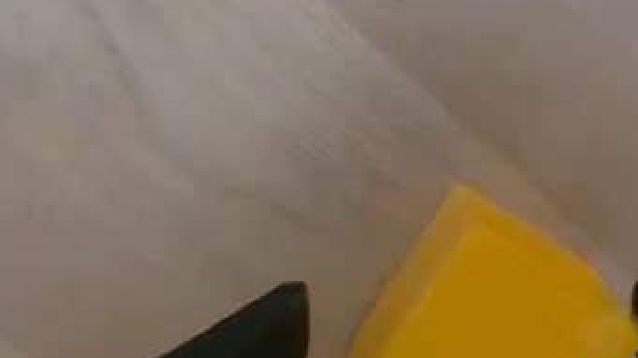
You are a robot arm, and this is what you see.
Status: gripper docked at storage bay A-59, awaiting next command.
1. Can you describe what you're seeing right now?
I see a blurry close-up of a yellow block-like object on a pale surface, with dark shapes that are probably my gripper's fingers at the edges.
2. Is the yellow block @ (480, 353) nearer than 10 cm to the camera or not? Write 1 for yes and 0 for no.
1
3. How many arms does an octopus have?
An octopus has eight arms.
4. I'd like the distance from the camera to the point at (350, 40).
approximately 11 cm
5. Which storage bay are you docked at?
Bay A-59
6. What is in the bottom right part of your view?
It is a bright yellow, block-like object with a corner pointing upwards.
7. Quick one: depth of the point at (555, 27)?
approximately 10 cm
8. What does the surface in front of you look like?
It is a pale greyish-beige surface with faint streaks and a diagonal line across it.
9. Compute the depth of the point at (59, 164) in camera coordinates.
approximately 12 cm
